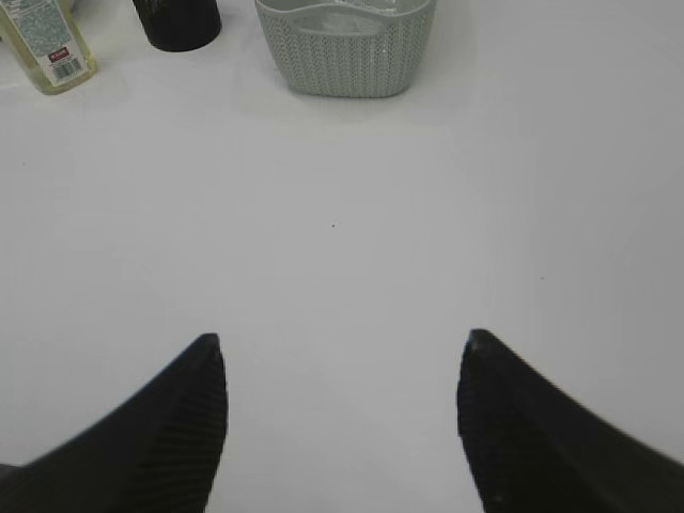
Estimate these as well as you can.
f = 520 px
| the basket at x=347, y=48 distance to camera | 42.7 centimetres. |
| the spot at pixel x=136, y=120/the spot at pixel x=643, y=383 closer to camera | The spot at pixel x=643, y=383. |
| distance from camera to the spot at pixel x=142, y=376 | 34.3 centimetres. |
| the spot at pixel x=105, y=197 distance from viewpoint | 43.0 centimetres. |
| closer to viewer the spot at pixel x=117, y=358 vs the spot at pixel x=228, y=181 | The spot at pixel x=117, y=358. |
| dist the spot at pixel x=142, y=376 to the basket at x=347, y=48 | 29.0 centimetres. |
| distance the spot at pixel x=136, y=120 to the spot at pixel x=643, y=383 | 45.1 centimetres. |
